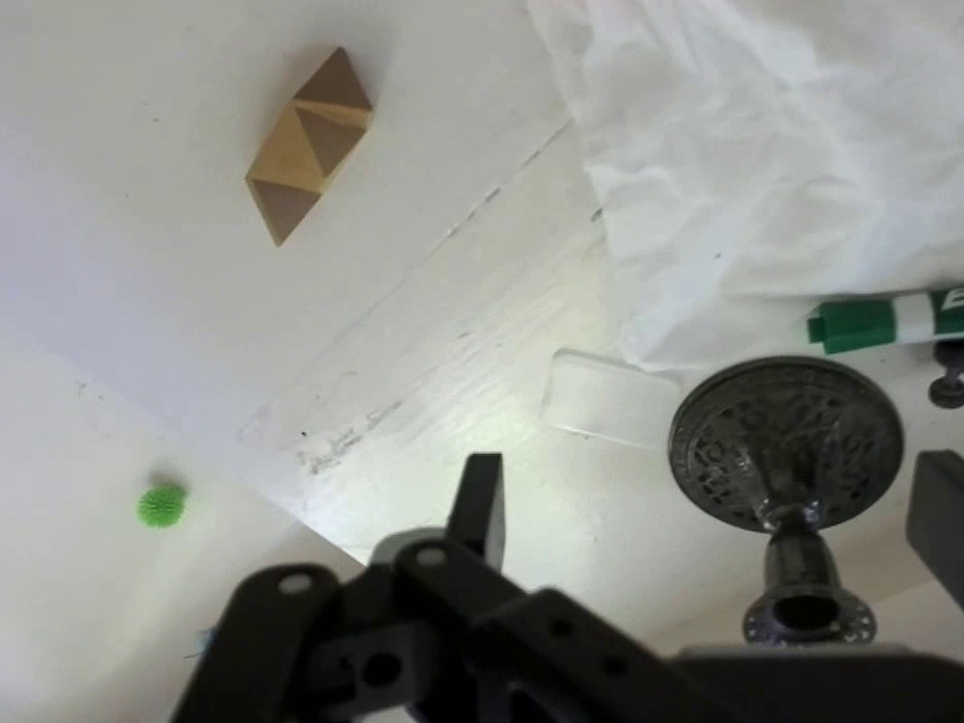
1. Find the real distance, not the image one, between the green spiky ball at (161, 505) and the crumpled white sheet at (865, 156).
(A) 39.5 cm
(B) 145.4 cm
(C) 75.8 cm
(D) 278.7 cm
(C) 75.8 cm
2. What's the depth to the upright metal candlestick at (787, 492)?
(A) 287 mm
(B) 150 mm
(A) 287 mm
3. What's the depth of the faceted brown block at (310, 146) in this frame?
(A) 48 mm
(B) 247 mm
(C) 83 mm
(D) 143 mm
(B) 247 mm
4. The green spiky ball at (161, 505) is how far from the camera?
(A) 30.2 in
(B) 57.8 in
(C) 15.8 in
(A) 30.2 in
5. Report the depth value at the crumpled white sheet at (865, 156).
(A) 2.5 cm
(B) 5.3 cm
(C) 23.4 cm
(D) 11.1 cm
(C) 23.4 cm
